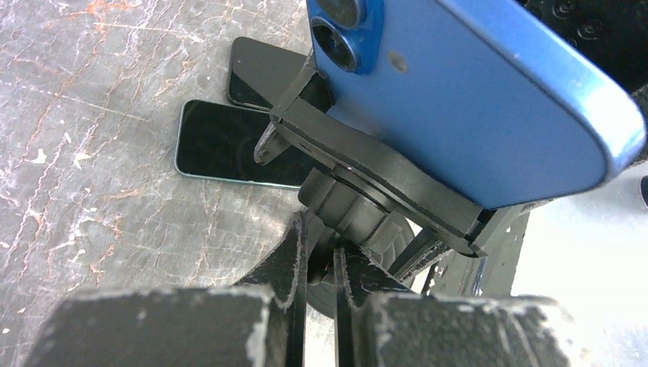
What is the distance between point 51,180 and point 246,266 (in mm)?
158

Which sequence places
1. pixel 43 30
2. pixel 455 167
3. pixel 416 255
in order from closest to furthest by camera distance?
1. pixel 455 167
2. pixel 416 255
3. pixel 43 30

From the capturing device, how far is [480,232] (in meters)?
0.105

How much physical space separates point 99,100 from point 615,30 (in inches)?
12.53

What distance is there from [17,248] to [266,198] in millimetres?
178

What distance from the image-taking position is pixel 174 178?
0.276 metres

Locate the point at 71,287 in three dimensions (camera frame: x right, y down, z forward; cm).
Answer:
(-18.3, 7.4, 23.3)

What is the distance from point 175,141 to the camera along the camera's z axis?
0.925ft

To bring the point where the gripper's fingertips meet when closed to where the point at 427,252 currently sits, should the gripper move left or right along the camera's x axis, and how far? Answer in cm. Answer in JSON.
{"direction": "right", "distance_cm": 4.0}

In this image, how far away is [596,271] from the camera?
1.591 feet

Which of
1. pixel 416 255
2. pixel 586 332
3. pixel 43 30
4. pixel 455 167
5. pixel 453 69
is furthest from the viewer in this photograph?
pixel 586 332

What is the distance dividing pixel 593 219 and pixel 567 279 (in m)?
0.124

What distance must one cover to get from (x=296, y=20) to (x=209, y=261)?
266mm

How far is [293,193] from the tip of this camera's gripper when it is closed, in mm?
171

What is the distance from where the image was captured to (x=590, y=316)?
0.458 metres

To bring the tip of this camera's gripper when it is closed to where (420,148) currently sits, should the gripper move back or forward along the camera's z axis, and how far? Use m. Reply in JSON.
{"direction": "back", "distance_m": 0.050}

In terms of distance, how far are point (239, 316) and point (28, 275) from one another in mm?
279

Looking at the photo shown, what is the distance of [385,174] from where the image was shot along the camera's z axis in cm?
10.0

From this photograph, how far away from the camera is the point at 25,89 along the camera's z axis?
0.806ft

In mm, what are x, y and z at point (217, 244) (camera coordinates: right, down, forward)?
(-95, 51, 279)

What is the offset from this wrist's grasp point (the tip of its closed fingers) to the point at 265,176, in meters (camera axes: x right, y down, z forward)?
(-0.057, -0.026, 0.155)

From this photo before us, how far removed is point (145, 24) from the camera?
0.958 feet

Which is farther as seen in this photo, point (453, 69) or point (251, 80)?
point (251, 80)

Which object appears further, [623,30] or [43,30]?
[43,30]

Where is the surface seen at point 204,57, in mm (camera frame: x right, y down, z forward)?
(-117, -118, 308)

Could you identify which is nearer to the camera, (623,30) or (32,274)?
(623,30)

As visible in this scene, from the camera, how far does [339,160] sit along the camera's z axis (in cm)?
10.5
